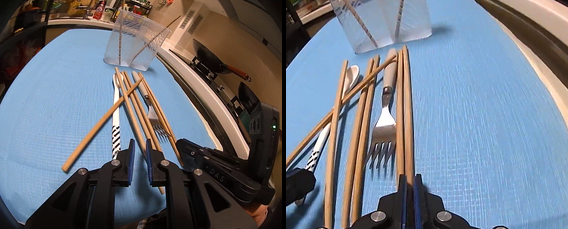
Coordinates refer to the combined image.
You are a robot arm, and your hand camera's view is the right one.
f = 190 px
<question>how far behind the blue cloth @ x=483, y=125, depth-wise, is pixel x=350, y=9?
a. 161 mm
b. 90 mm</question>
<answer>b</answer>
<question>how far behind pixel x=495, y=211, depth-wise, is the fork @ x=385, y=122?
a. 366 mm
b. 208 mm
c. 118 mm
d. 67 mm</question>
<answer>d</answer>
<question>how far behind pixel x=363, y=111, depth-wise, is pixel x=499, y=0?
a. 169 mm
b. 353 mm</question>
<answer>a</answer>
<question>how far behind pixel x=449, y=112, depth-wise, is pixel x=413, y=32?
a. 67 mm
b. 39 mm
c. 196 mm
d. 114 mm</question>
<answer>d</answer>
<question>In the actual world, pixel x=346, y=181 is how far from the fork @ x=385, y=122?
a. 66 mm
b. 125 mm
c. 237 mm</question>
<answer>a</answer>
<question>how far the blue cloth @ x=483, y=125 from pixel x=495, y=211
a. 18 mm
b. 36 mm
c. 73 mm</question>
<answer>c</answer>
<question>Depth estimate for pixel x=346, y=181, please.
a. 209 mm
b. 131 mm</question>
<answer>b</answer>
